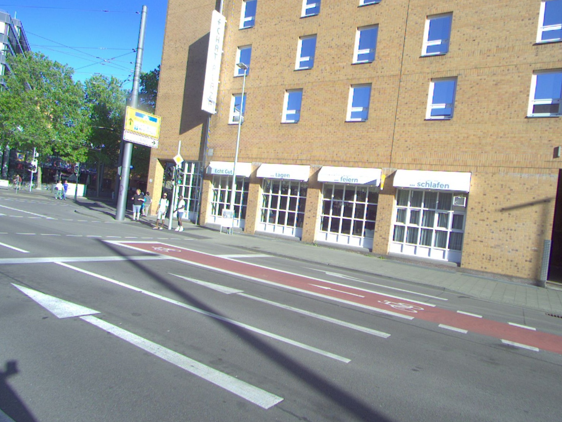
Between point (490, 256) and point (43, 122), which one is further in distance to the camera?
point (43, 122)

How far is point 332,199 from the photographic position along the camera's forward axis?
2181 cm

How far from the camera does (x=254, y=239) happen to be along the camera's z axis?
19093 millimetres

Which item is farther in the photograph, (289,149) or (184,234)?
(289,149)

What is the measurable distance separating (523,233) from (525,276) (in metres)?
1.57

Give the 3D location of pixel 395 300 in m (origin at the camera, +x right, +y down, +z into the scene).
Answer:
(2.66, 1.99, 8.57)

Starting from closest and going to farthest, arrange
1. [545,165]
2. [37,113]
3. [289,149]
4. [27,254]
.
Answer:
[27,254] → [545,165] → [289,149] → [37,113]

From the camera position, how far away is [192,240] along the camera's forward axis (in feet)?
54.2

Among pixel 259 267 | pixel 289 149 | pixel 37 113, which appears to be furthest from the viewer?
pixel 37 113

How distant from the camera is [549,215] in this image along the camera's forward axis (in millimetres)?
13594

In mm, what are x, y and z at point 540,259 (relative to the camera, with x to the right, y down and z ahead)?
(9745, 1764, 13652)

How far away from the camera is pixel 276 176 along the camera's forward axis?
66.3ft

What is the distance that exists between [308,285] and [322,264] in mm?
4567

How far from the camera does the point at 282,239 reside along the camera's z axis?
20191 mm

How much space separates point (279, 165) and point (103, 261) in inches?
509

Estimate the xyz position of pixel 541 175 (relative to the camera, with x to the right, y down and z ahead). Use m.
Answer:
(9.87, -1.31, 13.83)

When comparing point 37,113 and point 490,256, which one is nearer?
point 490,256

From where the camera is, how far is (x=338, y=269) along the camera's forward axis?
43.1ft

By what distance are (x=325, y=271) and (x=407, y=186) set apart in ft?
21.6

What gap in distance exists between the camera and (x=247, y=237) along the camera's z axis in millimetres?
19725

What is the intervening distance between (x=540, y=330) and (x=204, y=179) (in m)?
19.6

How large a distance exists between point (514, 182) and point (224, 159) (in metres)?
15.3

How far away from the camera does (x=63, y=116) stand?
60954 mm
